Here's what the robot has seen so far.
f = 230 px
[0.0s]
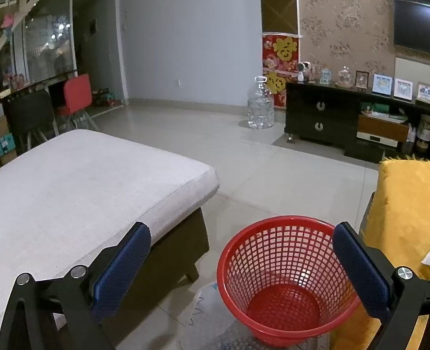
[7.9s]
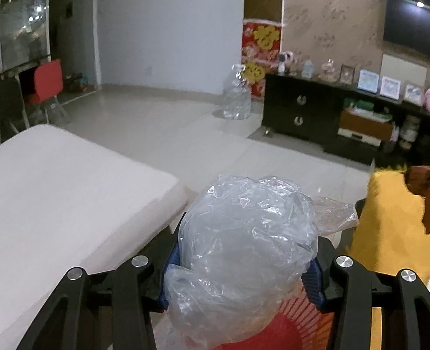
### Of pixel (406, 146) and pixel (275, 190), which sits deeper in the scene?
pixel (406, 146)

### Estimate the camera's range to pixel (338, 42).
about 49.7 in

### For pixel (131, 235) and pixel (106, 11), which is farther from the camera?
pixel (106, 11)

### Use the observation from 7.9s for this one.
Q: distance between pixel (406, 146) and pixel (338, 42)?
about 35.2 in

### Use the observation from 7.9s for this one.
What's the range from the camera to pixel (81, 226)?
about 12.7 in

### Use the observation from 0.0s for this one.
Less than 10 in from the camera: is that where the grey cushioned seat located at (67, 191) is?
no

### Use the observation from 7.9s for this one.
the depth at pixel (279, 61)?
about 51.1 in

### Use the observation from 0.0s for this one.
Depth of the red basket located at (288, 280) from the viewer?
about 16.5 in

